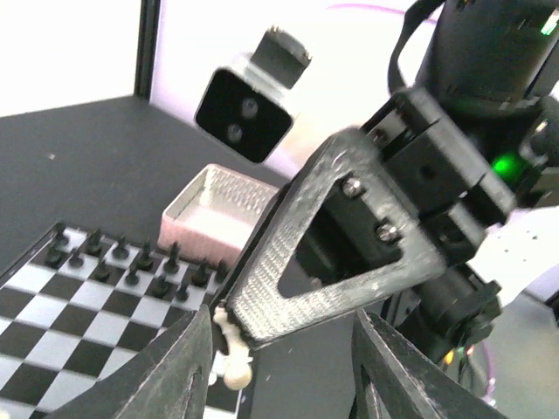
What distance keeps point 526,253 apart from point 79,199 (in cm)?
55.8

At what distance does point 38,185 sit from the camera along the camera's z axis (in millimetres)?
480

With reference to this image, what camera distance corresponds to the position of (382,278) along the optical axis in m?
0.117

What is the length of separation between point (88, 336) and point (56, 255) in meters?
0.109

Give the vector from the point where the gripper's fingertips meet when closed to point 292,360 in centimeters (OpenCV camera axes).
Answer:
(1.2, 13.5, 29.1)

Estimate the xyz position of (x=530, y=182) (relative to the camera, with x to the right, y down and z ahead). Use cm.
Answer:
(15.0, -1.7, 20.4)

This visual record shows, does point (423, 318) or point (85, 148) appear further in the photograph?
point (85, 148)

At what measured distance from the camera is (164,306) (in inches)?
14.63

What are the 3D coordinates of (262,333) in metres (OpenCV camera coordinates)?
(-0.005, 0.035, 0.097)

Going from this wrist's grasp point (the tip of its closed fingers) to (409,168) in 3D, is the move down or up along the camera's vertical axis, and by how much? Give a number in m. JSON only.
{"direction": "up", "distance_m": 0.050}

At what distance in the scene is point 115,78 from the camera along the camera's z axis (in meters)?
0.782

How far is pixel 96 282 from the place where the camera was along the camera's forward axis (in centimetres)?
36.9

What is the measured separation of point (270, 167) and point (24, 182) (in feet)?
1.499

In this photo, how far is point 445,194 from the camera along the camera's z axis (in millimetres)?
127

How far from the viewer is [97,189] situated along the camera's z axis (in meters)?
0.511

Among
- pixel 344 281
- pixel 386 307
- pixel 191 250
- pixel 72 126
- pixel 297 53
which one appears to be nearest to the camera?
pixel 344 281

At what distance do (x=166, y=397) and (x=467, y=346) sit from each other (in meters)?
0.403

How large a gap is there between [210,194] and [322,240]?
18.31 inches

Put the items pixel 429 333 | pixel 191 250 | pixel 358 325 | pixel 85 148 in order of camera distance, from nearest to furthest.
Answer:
pixel 358 325, pixel 429 333, pixel 191 250, pixel 85 148

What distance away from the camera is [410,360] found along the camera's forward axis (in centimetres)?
6.4

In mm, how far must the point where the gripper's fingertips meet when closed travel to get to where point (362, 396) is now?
26

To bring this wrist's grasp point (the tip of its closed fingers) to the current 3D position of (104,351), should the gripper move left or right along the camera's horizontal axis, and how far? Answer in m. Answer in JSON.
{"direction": "left", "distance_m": 0.165}

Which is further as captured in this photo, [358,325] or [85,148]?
[85,148]

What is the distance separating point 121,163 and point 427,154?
1.851 ft

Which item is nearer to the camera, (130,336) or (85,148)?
(130,336)

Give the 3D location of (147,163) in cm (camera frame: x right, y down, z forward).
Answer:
(-23.8, -8.6, 60.7)

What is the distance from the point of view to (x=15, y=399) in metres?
0.266
